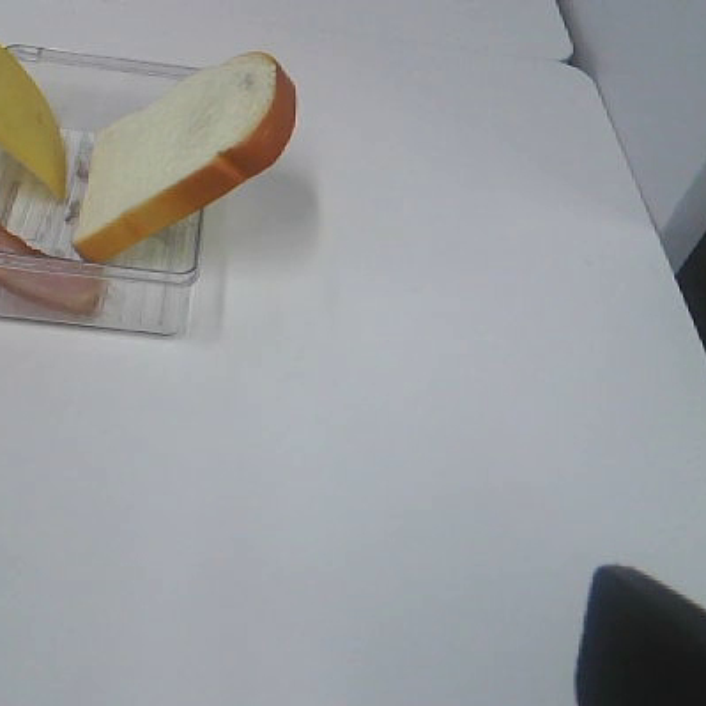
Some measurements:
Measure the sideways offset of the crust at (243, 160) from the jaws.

12mm to the right to line up with the crust at (243, 160).

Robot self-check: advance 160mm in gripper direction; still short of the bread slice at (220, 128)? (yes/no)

yes

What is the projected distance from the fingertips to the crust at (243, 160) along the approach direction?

Something like 338mm.

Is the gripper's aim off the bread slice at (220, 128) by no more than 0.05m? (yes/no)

yes

